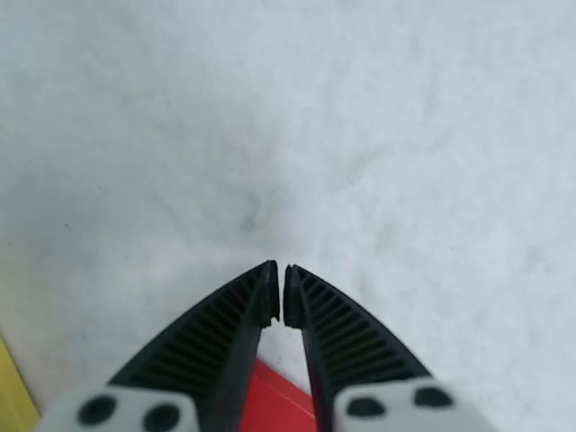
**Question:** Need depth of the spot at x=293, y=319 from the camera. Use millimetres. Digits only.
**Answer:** 111

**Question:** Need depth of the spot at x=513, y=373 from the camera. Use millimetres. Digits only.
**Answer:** 141

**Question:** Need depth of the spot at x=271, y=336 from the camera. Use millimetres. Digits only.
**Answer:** 141

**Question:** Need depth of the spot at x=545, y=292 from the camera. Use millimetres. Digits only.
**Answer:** 132

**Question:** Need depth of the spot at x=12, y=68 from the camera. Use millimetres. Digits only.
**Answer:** 120

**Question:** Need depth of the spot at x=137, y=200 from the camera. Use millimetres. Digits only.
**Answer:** 129

